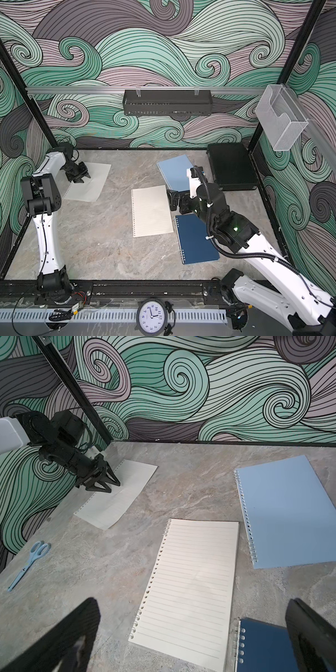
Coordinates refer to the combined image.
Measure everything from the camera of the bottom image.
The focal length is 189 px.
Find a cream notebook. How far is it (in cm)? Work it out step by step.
Location: (193, 569)
Edge pixels: (152, 571), (232, 598)
Apparent size = sqrt((232 - 152)^2 + (598 - 571)^2) = 84 px
True size: about 17.8 cm
Distance = focal length * true size / apparent size = 189 * 17.8 / 84 = 40.1 cm
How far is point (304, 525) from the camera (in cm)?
39.6
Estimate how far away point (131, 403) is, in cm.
69.8
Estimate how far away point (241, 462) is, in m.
0.554
